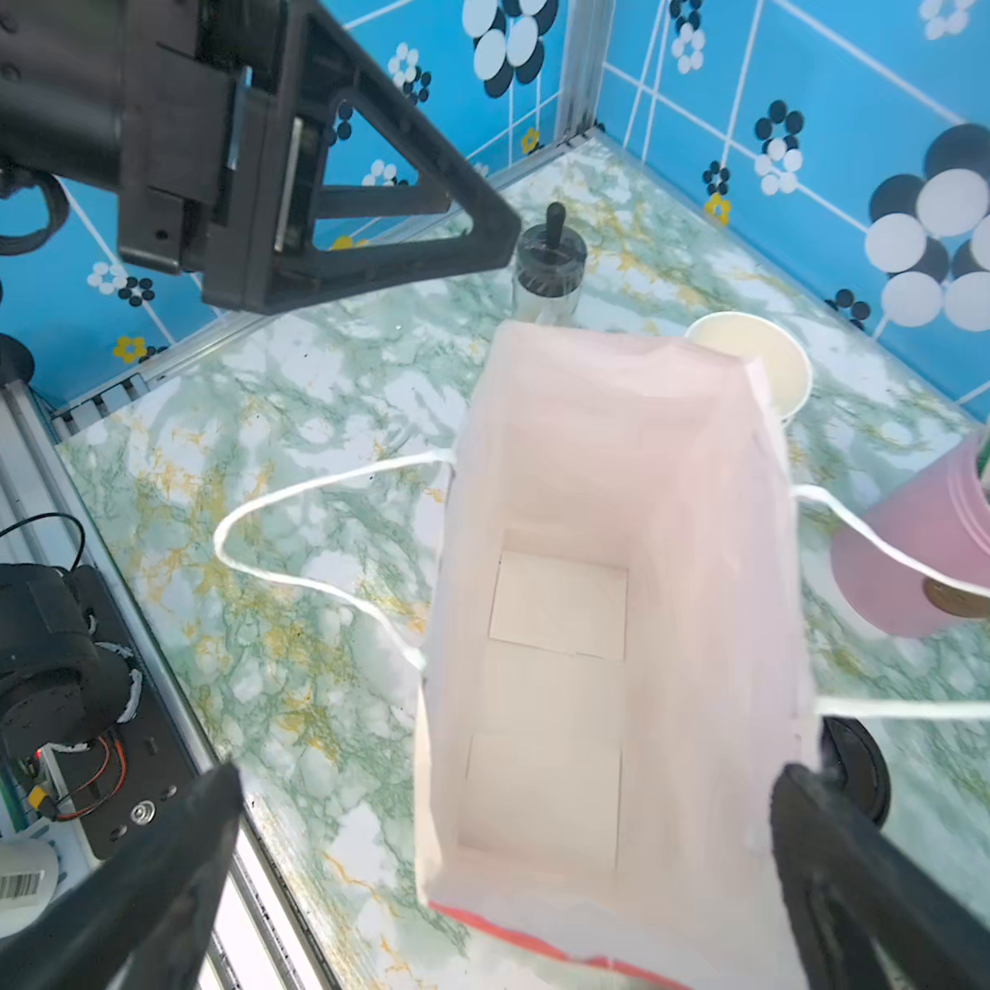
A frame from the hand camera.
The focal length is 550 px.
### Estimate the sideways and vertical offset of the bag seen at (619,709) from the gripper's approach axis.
0.094 metres right / 0.252 metres down

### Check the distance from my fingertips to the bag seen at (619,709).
roughly 0.363 metres

